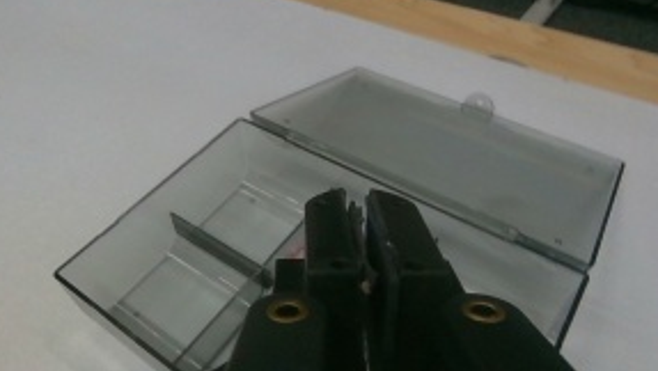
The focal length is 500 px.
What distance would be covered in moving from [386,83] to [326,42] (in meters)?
0.073

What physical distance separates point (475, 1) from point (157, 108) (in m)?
1.667

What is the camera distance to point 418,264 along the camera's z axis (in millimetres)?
78

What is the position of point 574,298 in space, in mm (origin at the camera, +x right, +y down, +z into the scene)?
(103, 48, 211)

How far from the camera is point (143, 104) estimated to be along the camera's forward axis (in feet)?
1.162

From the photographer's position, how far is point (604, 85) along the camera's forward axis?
391 millimetres

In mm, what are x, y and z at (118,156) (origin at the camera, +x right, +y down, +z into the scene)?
(-137, -18, 318)

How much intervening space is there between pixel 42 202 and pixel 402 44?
0.282 m

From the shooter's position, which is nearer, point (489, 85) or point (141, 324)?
point (141, 324)

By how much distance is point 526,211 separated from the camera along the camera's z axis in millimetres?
284

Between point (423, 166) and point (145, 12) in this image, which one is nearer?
point (423, 166)

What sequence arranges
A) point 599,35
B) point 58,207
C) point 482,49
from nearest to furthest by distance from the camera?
point 58,207 < point 482,49 < point 599,35

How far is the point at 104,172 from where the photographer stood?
308 mm

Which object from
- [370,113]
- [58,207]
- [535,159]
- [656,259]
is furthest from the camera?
[370,113]

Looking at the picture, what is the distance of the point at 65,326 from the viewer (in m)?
0.235

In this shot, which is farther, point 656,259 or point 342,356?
point 656,259

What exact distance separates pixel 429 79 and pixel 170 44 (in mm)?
209

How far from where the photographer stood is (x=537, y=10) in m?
1.642

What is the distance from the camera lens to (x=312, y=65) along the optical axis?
0.383 meters

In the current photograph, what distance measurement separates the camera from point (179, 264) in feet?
0.845

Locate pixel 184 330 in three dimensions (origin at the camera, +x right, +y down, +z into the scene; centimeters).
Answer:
(-6.9, 7.0, 23.3)

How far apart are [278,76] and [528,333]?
1.082 feet

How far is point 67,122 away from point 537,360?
35.6cm
